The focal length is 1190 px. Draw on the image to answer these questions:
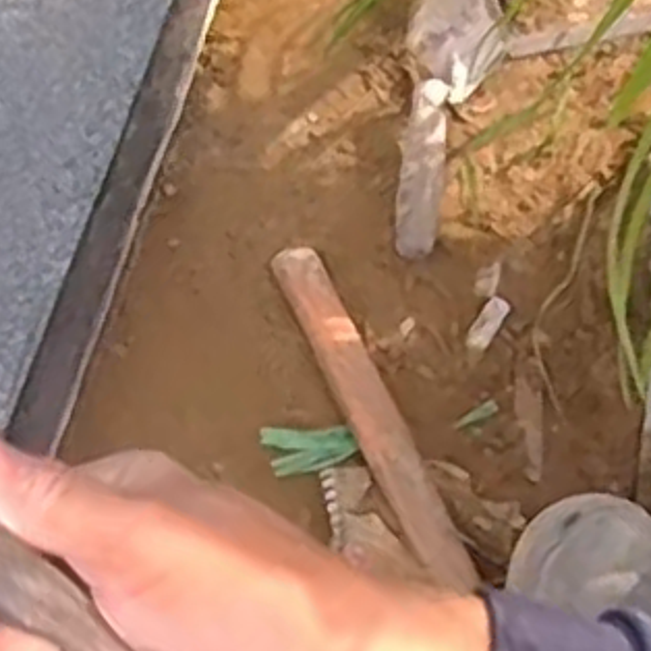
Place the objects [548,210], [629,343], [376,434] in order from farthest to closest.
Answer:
[548,210] > [376,434] > [629,343]

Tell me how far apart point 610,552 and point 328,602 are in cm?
32.4

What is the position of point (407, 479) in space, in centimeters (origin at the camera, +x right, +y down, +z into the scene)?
(4.8, 9.0, 70.7)

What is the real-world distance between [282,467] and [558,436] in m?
0.17

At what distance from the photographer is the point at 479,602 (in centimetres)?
30.9

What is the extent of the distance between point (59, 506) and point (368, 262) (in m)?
0.54

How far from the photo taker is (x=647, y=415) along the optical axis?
0.72 m

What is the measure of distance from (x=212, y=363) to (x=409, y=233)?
0.16m

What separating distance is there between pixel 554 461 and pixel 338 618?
47.0 centimetres

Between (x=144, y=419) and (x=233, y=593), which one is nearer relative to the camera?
(x=233, y=593)

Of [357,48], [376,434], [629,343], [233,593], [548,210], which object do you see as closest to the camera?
[233,593]

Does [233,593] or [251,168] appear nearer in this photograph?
[233,593]

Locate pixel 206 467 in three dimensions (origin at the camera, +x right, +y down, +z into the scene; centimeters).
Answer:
(-7.5, 8.9, 74.8)

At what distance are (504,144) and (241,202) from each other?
7.57 inches

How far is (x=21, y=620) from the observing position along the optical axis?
0.28m

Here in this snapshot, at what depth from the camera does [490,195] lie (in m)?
0.84

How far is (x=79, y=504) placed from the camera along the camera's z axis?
28.6 cm

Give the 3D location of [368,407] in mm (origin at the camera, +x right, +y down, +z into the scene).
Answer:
(26, 50, 732)

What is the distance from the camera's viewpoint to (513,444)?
29.46 inches

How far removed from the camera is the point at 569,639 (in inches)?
12.24

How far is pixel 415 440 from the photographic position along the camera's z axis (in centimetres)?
74.8

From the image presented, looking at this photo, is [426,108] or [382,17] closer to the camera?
[426,108]

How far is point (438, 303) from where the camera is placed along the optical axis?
2.619 ft
